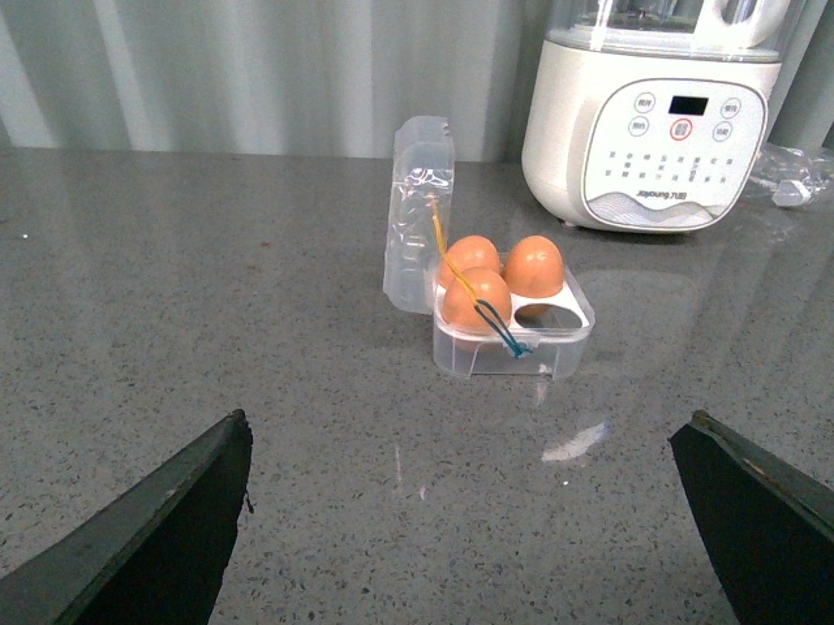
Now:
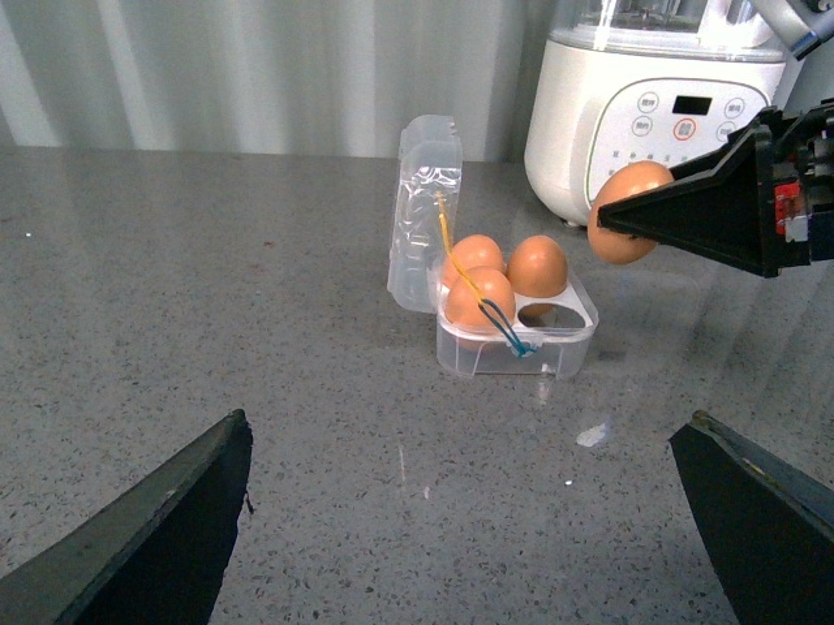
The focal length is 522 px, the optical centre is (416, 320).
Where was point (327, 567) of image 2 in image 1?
[323, 568]
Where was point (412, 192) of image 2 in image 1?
[405, 193]
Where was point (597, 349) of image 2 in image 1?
[594, 349]
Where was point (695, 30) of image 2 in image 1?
[691, 30]
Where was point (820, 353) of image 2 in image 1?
[816, 353]
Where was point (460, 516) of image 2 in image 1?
[456, 517]
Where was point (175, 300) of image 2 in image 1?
[172, 301]
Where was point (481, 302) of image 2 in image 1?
[476, 303]
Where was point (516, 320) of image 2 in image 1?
[512, 321]
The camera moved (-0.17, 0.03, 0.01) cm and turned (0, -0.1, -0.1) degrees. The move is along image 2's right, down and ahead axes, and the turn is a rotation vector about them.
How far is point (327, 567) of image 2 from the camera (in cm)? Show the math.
Same point in image 1: (323, 568)
Lens distortion: small
Without the rotation = (323, 568) rotated by (0, 0.1, 0.1) degrees = (324, 568)
Parallax in x = 324 - 327 = -3 px, too small to triangulate
Estimated depth ≈ 21.4 cm
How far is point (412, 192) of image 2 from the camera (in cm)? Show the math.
Same point in image 1: (405, 193)
Lens distortion: small
Without the rotation = (405, 193) rotated by (0, 0.1, 0.1) degrees = (406, 193)
Parallax in x = 406 - 412 = -6 px, too small to triangulate
Estimated depth ≈ 27.8 cm
